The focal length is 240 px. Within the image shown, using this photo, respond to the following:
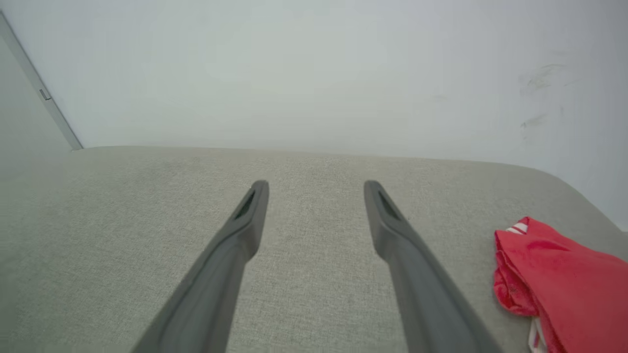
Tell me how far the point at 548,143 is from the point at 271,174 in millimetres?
643

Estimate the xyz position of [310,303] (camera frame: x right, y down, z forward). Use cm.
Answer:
(-0.2, 12.0, 21.8)

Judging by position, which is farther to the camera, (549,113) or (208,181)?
(549,113)

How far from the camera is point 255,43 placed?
557mm

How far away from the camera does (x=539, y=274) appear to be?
206 millimetres

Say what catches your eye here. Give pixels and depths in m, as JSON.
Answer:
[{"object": "garment", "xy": [559, 274], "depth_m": 0.205}]

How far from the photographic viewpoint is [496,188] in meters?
0.356

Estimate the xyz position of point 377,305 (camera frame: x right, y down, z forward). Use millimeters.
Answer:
(58, 120, 215)

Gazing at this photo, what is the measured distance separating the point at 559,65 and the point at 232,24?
0.701 meters

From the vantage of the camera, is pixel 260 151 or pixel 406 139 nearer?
pixel 260 151

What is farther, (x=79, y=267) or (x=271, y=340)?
(x=79, y=267)

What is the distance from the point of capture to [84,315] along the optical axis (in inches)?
8.68

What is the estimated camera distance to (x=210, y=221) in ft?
1.026

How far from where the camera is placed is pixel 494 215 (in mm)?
304

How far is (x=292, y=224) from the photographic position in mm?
300

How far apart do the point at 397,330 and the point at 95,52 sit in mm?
955

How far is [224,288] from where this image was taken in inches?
2.50
